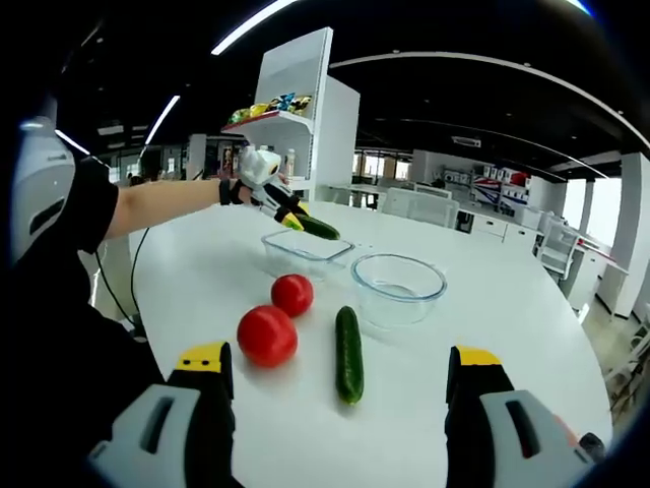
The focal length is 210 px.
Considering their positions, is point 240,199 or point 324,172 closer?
point 240,199

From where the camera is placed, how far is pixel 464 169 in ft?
16.47

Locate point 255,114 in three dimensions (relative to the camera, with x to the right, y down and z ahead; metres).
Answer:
(-0.520, -0.841, 1.116)

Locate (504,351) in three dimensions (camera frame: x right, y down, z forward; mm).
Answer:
(278, 175, 239)

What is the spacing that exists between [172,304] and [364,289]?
1.119ft

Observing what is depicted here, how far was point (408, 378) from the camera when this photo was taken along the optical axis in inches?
8.63

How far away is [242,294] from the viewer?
1.192 ft

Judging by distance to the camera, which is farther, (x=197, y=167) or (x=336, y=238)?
(x=197, y=167)

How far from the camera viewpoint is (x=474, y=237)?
0.93 meters

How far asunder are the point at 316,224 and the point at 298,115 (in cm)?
106.4

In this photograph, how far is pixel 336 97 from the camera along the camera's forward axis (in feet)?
9.01

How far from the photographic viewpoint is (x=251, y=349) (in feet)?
0.67

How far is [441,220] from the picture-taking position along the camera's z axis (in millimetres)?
1128

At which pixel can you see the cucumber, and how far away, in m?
(317, 228), 0.433 m

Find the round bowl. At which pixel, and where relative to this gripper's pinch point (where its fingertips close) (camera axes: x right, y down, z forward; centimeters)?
(397, 288), offset (11.7, 3.4, 30.1)

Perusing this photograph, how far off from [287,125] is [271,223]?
2.363ft

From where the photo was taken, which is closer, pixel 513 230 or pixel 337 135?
pixel 513 230

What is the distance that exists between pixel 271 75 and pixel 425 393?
200.7 centimetres

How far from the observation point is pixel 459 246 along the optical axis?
0.75 metres

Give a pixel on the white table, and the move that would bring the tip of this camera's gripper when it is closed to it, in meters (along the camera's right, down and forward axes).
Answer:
(508, 336), offset (0.305, 0.112, 0.144)
